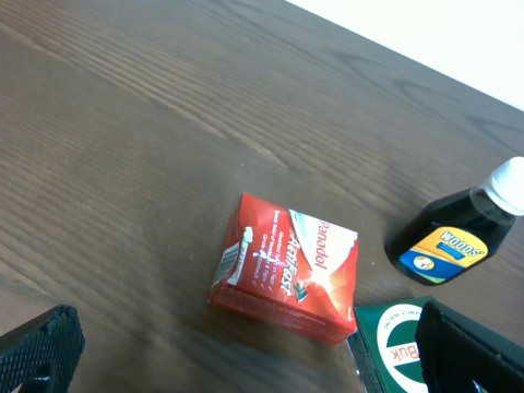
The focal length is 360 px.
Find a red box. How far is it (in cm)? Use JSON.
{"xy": [287, 268], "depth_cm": 21.1}
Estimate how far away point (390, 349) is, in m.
0.203
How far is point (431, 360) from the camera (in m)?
0.078
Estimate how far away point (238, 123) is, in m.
0.332
